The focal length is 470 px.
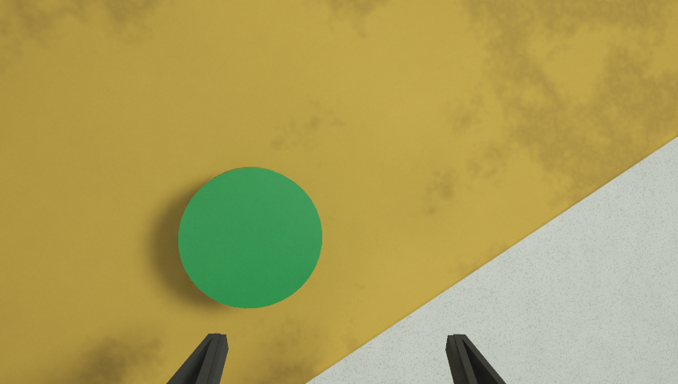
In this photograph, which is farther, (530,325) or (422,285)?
(530,325)

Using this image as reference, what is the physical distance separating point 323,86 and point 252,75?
0.084 ft

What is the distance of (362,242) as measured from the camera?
18.0cm

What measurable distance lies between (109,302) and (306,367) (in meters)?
0.074

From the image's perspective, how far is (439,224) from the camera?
0.185 meters

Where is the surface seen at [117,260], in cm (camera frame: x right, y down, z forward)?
(-7.6, 2.4, 16.3)

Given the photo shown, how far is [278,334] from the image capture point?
0.578 feet

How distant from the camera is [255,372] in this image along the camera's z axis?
0.176m

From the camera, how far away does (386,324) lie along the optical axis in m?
0.184

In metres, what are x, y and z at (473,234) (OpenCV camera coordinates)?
(0.054, 0.017, 0.189)

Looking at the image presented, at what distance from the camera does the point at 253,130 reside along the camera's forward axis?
0.169 m

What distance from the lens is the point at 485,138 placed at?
18.6 centimetres

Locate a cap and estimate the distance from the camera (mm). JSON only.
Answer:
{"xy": [249, 238], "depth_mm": 153}

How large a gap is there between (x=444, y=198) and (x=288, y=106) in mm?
70

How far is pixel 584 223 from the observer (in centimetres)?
93.2

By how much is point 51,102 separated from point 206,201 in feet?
0.203

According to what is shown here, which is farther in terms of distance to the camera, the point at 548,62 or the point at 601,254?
the point at 601,254
